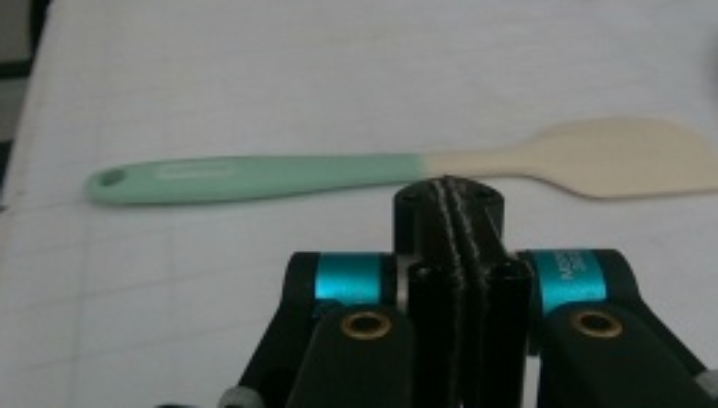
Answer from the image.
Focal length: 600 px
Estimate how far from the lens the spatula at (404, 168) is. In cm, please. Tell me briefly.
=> Depth: 19.9cm.
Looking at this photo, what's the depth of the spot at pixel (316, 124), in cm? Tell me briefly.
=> 22.0cm, roughly.
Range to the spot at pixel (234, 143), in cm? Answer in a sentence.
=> It's 21.2cm away.
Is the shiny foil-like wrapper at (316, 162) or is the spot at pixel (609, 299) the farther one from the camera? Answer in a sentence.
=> I'd need a view that shows the shiny foil-like wrapper, and this one doesn't.
